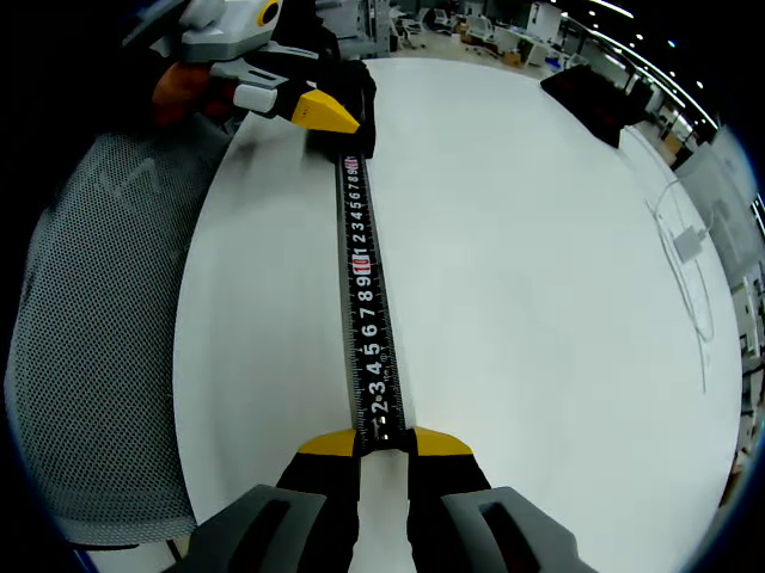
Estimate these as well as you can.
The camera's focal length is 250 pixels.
**Question:** What depth would a depth sensor at the camera report for the black tape measure? Roughly is fine. Reply in plain English.
**Answer:** The black tape measure is at a depth of 5in.

**Question:** Would a ruler show the black tape measure as wider than 2.2in?
**Answer:** nope

